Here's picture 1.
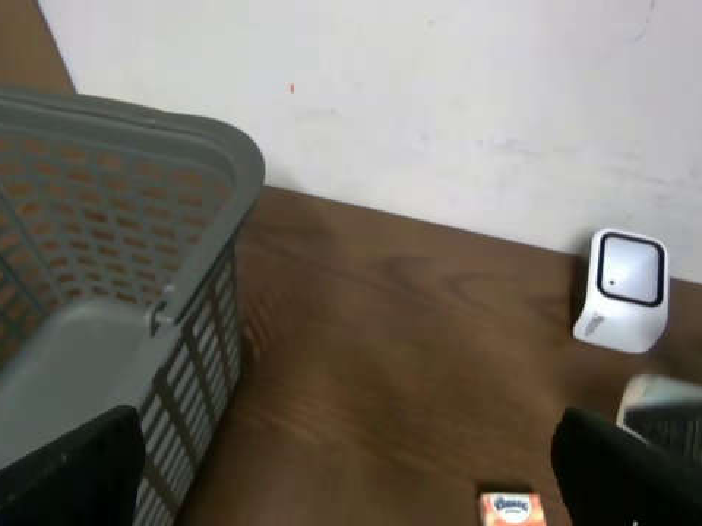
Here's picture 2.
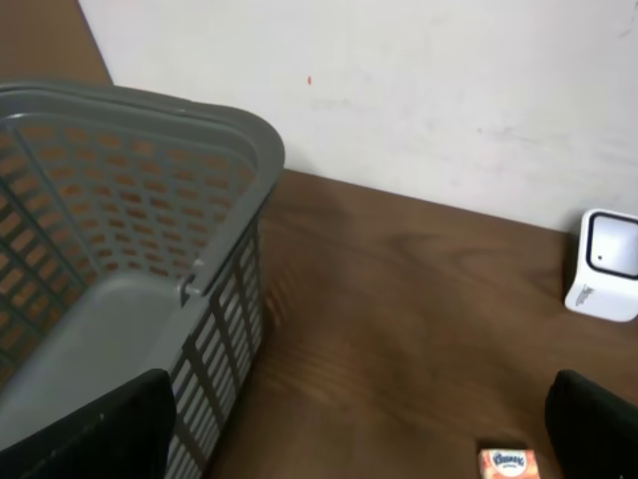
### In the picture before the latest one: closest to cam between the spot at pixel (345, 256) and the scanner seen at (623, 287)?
the scanner seen at (623, 287)

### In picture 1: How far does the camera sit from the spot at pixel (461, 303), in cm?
59.6 cm

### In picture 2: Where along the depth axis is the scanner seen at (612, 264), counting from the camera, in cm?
50.0 cm

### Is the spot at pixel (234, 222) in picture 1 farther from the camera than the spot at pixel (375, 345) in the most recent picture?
no

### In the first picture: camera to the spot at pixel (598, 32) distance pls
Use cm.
44.8 cm

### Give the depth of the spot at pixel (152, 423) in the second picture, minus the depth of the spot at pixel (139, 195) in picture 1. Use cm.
-31.8 cm

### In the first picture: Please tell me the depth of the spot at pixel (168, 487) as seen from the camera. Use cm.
34.7 cm

